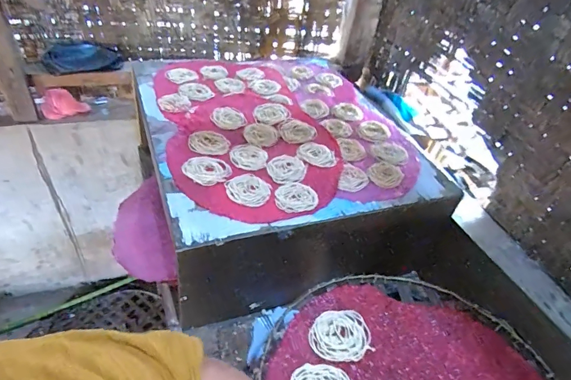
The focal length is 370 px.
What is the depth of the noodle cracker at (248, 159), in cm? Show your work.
Edges: (229, 152), (266, 162)
Actual size ~ 7.2 cm
Apparent size = sqrt((266 - 229)**2 + (162 - 152)**2) = 38 px
Depth = focal length * actual size / apparent size = 370 * 7.2 / 38 = 70.1 cm
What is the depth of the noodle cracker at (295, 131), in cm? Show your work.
Edges: (278, 132), (316, 132)
Actual size ~ 7.7 cm
Apparent size = 316 - 278 = 38 px
Depth = focal length * actual size / apparent size = 370 * 7.7 / 38 = 75.0 cm
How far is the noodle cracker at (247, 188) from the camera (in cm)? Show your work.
Edges: (225, 188), (271, 188)
Actual size ~ 7.7 cm
Apparent size = 271 - 225 = 46 px
Depth = focal length * actual size / apparent size = 370 * 7.7 / 46 = 61.9 cm
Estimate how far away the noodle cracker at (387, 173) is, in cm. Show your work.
Edges: (367, 174), (403, 174)
Actual size ~ 6.8 cm
Apparent size = 403 - 367 = 36 px
Depth = focal length * actual size / apparent size = 370 * 6.8 / 36 = 69.9 cm
